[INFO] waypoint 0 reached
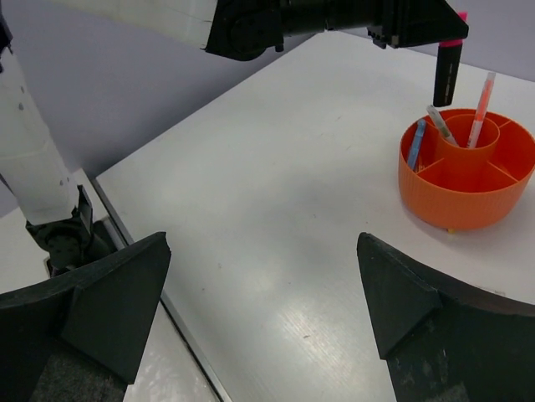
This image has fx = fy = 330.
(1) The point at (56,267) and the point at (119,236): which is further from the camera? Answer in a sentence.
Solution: Of the point at (56,267) and the point at (119,236), the one sitting further away is the point at (119,236).
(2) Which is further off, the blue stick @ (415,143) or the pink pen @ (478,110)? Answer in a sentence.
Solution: As for the blue stick @ (415,143) and the pink pen @ (478,110), the farther away is the blue stick.
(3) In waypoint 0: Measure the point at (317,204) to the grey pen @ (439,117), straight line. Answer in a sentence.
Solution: Measured in 3D, the distance from the point at (317,204) to the grey pen @ (439,117) is 21.2 cm.
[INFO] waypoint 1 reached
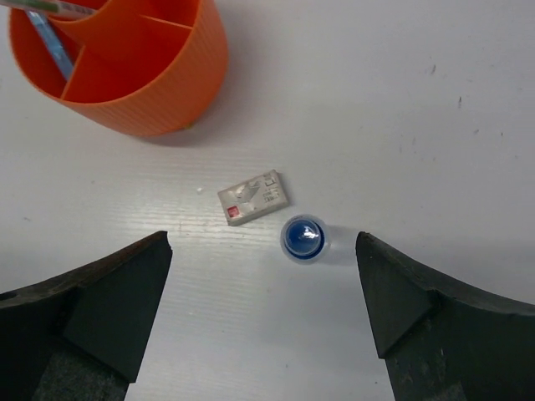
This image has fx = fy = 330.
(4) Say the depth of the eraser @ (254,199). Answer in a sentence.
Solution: Seen from the camera, the eraser @ (254,199) lies at a depth of 27.4 cm.
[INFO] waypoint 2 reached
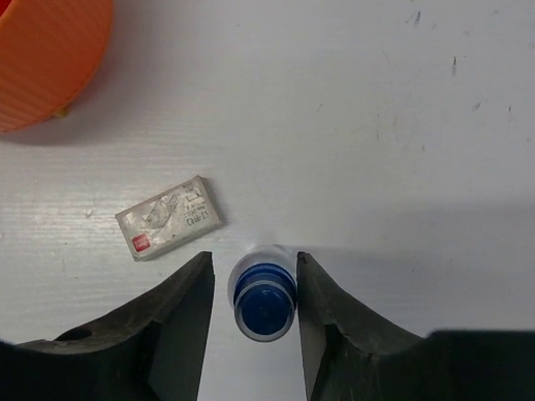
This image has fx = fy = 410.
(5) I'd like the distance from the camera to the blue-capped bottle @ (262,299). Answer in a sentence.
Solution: The blue-capped bottle @ (262,299) has a depth from the camera of 11.8 cm.
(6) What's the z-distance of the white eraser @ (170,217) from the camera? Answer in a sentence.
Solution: Seen from the camera, the white eraser @ (170,217) lies at a depth of 22.7 cm.
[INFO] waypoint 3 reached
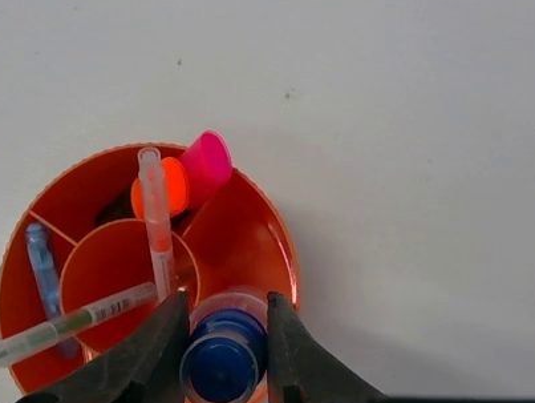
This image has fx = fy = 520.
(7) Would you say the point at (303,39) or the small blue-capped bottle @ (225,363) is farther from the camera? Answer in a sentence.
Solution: Between the point at (303,39) and the small blue-capped bottle @ (225,363), the object deeper in the scene is the point at (303,39).
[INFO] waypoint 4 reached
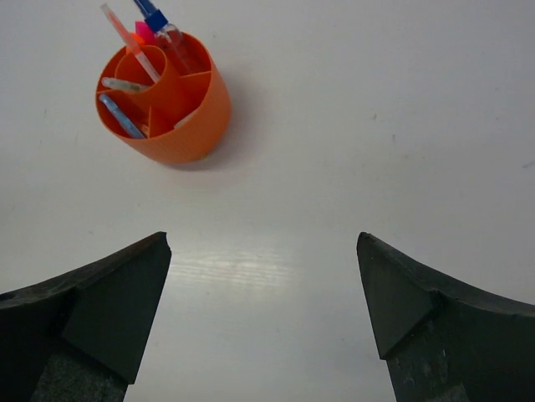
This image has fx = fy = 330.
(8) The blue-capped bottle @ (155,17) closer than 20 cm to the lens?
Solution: Nope
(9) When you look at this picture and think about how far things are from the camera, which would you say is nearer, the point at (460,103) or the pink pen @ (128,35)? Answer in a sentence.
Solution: Of the pink pen @ (128,35) and the point at (460,103), the one nearer the lens is the pink pen @ (128,35).
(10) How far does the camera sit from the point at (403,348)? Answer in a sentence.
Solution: The depth at the point at (403,348) is 9.5 cm.
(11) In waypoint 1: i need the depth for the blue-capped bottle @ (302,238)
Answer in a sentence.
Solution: The distance from the camera to the blue-capped bottle @ (302,238) is 15.9 cm.
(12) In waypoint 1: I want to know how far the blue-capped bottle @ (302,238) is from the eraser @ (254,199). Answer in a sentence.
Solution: The eraser @ (254,199) lies at a distance from the blue-capped bottle @ (302,238) of about 12.0 cm.
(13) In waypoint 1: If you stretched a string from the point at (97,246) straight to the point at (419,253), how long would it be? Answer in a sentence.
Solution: The distance from the point at (97,246) to the point at (419,253) is 28.6 cm.
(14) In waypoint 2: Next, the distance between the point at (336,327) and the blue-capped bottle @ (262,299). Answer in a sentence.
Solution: The point at (336,327) and the blue-capped bottle @ (262,299) sit about 4.1 cm from each other.
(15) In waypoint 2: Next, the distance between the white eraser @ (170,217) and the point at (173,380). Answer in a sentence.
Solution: The real-world distance between the white eraser @ (170,217) and the point at (173,380) is approximately 14.4 cm.
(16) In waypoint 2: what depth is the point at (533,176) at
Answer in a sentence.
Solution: Measured from the camera, the point at (533,176) is 24.3 cm away.
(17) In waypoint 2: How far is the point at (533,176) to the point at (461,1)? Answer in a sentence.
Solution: Taking depth into account, the point at (533,176) and the point at (461,1) are 11.7 cm apart.
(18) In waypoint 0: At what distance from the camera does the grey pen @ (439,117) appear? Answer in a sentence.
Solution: From the lens, the grey pen @ (439,117) is about 36.2 cm away.
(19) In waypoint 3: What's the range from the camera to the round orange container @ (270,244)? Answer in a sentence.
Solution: The depth at the round orange container @ (270,244) is 26.6 cm.
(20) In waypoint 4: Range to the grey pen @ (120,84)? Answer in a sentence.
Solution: The grey pen @ (120,84) has a depth from the camera of 33.9 cm.
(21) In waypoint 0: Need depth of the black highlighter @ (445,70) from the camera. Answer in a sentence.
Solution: From the lens, the black highlighter @ (445,70) is about 38.8 cm away.
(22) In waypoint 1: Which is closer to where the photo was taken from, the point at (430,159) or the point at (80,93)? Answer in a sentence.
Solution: Between the point at (430,159) and the point at (80,93), the one that comes first in depth is the point at (80,93).
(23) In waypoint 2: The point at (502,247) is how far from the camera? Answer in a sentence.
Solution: The camera sees the point at (502,247) at a depth of 23.9 cm.
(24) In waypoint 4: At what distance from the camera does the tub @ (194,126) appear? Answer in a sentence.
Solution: The camera sees the tub @ (194,126) at a depth of 36.0 cm.
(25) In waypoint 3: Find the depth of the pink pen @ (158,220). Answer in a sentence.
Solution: The pink pen @ (158,220) has a depth from the camera of 20.9 cm.
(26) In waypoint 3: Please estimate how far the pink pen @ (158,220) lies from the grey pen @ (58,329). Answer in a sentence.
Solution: The vector from the pink pen @ (158,220) to the grey pen @ (58,329) has a length of 6.0 cm.
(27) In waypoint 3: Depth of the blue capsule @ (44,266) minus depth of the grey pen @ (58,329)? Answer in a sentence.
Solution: With the grey pen @ (58,329) set to zero depth, the blue capsule @ (44,266) sits at 5.4 cm.
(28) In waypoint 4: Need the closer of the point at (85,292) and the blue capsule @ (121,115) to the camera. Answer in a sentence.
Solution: Measured from the camera, the closer of the point at (85,292) and the blue capsule @ (121,115) is the point at (85,292).
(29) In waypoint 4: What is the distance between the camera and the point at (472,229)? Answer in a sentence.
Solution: The distance from the camera to the point at (472,229) is 35.7 cm.
